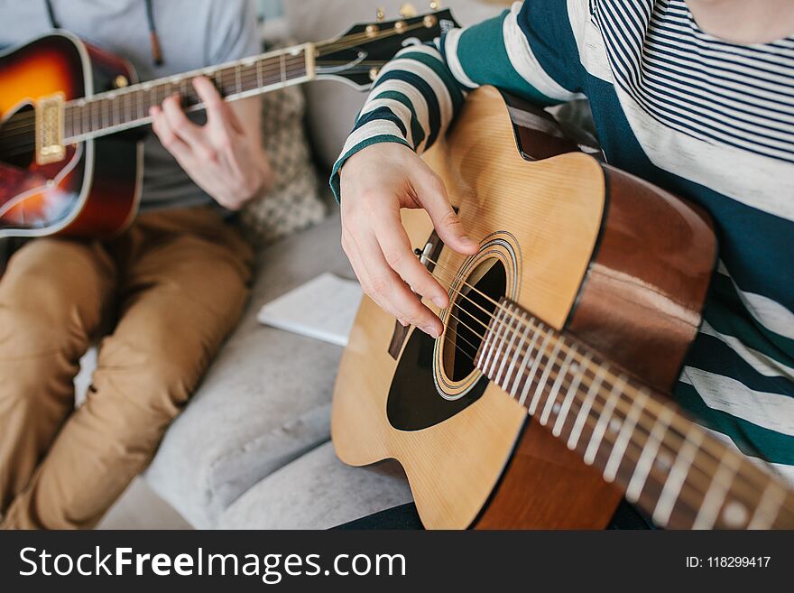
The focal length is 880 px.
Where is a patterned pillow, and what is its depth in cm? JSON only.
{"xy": [287, 171], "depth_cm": 148.9}
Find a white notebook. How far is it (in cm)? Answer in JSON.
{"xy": [316, 309], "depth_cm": 125.1}
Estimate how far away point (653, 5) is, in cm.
78.1
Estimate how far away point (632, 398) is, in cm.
66.8
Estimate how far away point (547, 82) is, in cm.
92.2
